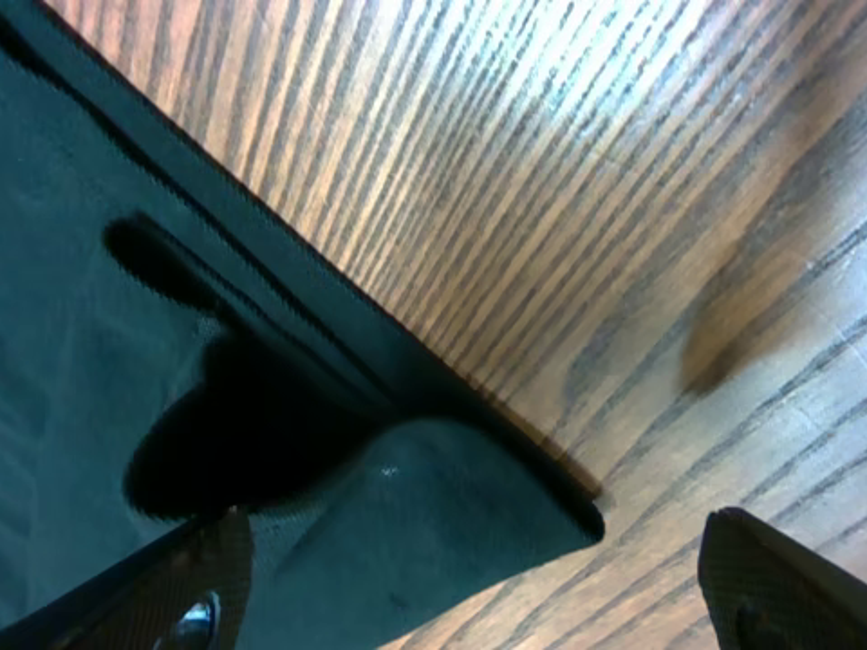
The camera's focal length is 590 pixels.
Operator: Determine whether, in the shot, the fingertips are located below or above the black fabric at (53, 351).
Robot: below
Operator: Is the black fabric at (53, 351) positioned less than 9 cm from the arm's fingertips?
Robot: no
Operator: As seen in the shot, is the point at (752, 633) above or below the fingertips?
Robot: below
